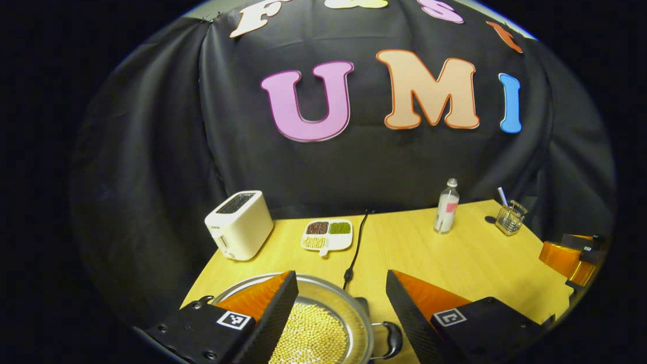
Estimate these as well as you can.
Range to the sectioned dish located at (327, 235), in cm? 54.7 cm
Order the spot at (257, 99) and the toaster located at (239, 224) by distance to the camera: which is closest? the toaster located at (239, 224)
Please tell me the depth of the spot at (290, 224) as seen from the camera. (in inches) 25.9 in
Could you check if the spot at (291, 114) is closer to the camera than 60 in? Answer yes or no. yes
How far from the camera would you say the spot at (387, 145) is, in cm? 56.7 cm
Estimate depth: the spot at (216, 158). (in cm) 66.6 cm
